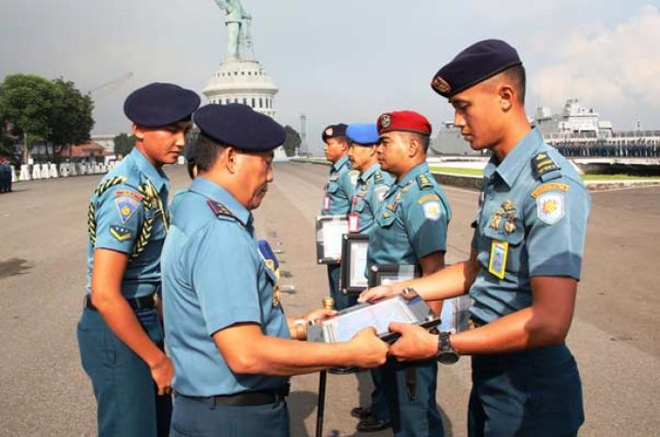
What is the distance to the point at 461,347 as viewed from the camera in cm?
220

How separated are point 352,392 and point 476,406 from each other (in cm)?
259

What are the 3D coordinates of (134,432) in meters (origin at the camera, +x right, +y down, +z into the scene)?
(-0.81, 0.89, 2.73)

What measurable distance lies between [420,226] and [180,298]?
1724 millimetres

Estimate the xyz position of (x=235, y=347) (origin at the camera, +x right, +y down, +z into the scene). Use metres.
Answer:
(-0.28, 0.38, 1.94)

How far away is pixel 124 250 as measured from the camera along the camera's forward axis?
260cm

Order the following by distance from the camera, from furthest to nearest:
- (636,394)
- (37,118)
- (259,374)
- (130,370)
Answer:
1. (37,118)
2. (636,394)
3. (130,370)
4. (259,374)

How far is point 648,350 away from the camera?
5.59 meters

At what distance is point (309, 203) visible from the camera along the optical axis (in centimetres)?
2138

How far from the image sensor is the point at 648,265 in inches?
367

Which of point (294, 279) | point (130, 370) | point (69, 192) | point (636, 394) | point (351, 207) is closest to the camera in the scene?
point (130, 370)

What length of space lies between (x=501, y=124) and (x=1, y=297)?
7.56 metres

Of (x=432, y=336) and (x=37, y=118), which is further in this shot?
(x=37, y=118)

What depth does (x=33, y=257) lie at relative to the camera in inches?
441

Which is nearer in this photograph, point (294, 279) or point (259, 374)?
point (259, 374)

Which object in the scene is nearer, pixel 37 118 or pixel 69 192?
pixel 69 192

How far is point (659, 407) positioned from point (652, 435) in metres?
0.48

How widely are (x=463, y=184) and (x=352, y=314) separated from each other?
2442cm

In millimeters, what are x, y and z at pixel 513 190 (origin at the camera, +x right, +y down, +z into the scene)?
(635, -98, 2281)

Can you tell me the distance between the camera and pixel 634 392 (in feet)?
15.4

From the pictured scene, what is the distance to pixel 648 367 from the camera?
5.18m

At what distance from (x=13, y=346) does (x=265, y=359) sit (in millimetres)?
4966

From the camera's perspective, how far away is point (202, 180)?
2143 mm
